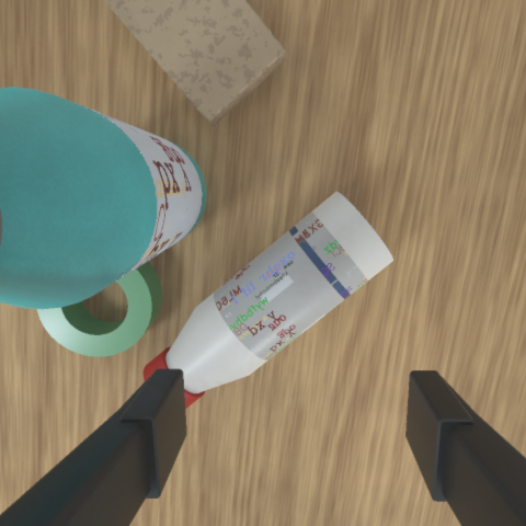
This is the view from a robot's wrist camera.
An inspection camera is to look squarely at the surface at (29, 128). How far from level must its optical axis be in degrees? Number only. 25
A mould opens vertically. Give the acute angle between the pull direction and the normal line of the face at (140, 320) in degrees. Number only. 0
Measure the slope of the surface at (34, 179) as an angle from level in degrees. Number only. 65
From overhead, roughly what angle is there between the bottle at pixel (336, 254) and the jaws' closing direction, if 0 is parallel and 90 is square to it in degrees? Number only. 39
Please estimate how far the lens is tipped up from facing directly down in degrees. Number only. 12
